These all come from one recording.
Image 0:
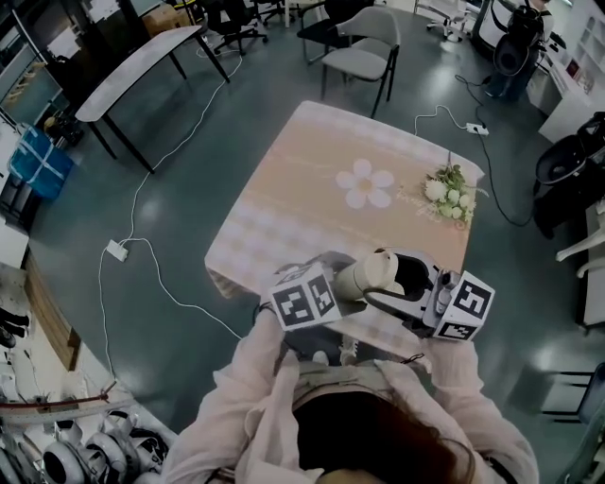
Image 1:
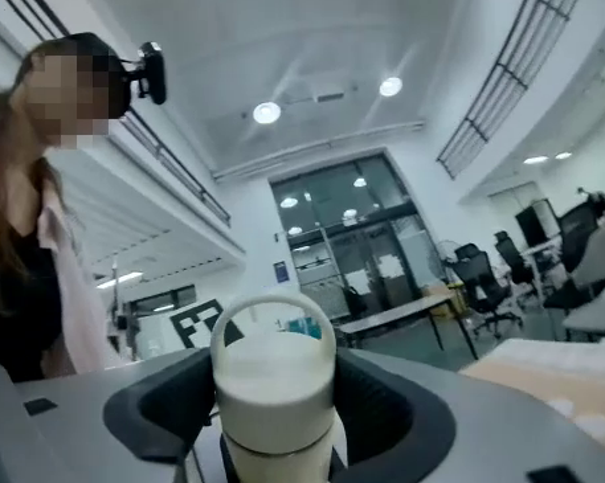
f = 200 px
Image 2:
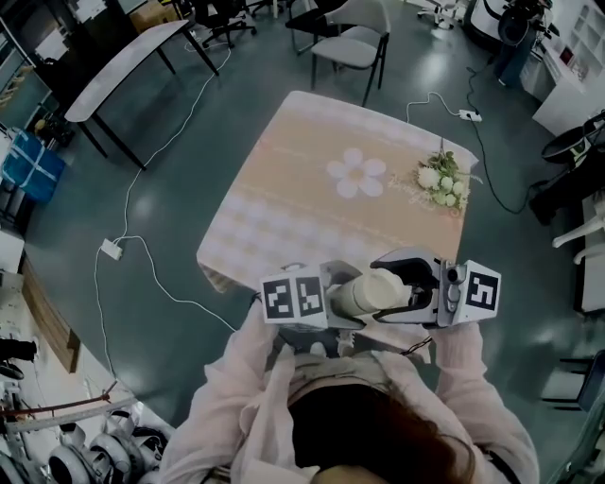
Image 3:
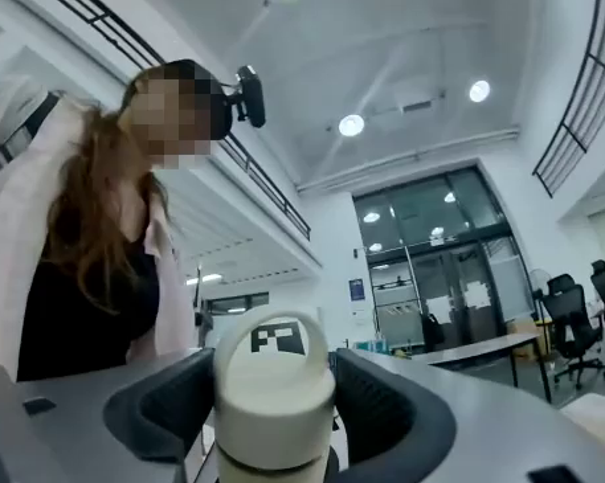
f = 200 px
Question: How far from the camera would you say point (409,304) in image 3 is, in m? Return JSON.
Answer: {"estimate_m": 3.84}

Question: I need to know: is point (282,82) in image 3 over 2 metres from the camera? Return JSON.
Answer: {"estimate": true}

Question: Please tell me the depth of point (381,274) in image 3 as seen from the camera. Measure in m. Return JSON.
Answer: {"estimate_m": 4.35}

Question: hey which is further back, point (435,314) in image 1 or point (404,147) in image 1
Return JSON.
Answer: {"estimate": "point (404,147) in image 1"}

